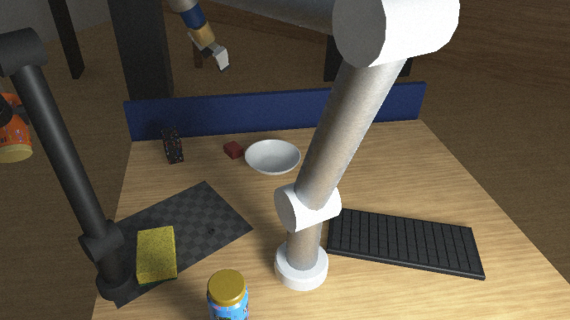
distance camera the bowl at [272, 156]
[centimeters] Just the number. 105.8
Let me know the depth of the block at [233, 150]. [centimeters] Just the number. 104.2
Tell me the distance from the viewpoint to the keyboard at [405, 243]. [centimeters] Just the number. 81.8
